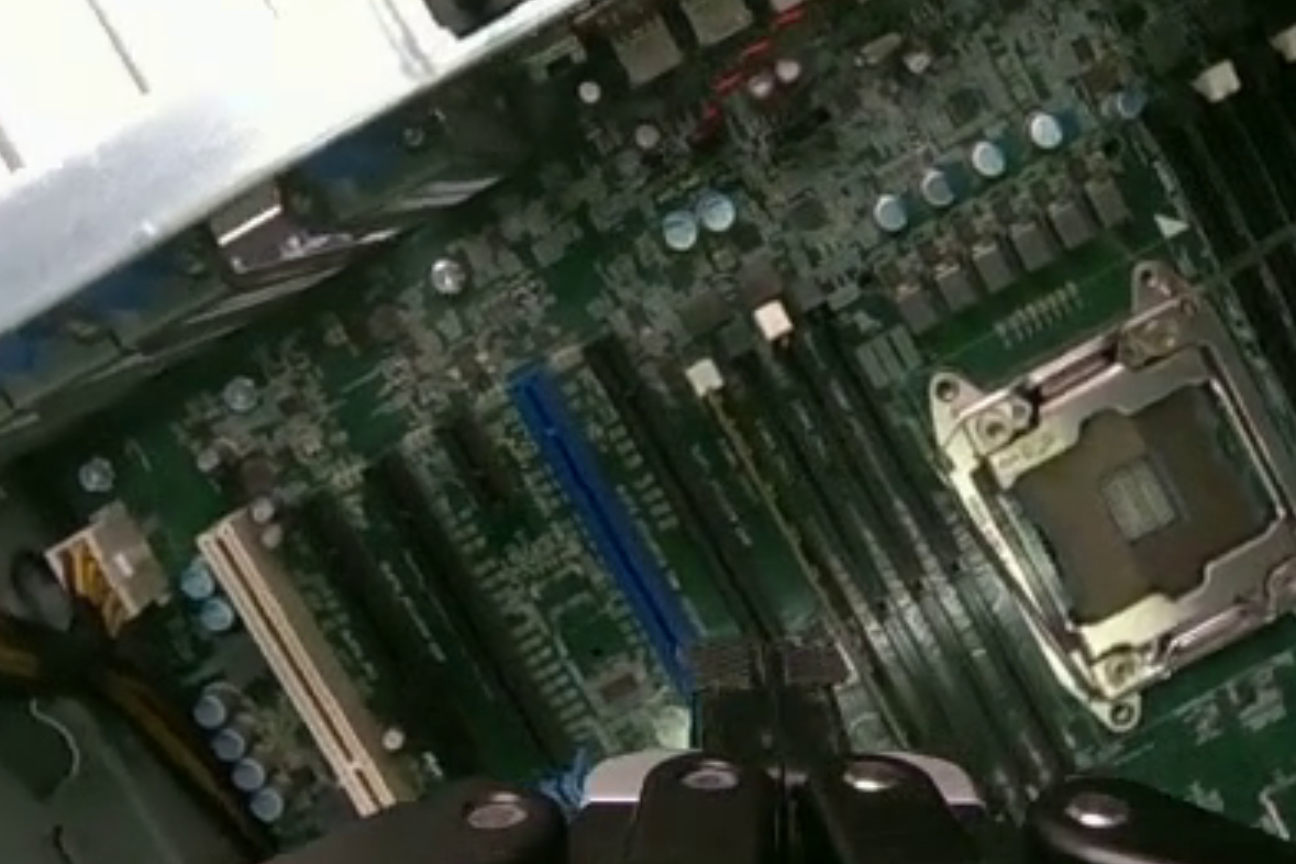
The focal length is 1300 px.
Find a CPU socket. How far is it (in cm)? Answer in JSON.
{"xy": [1126, 473], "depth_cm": 32.0}
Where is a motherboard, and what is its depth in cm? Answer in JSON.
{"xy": [948, 321], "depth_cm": 31.9}
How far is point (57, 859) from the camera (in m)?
0.268
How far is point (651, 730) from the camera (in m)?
0.327
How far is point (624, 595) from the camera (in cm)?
31.7
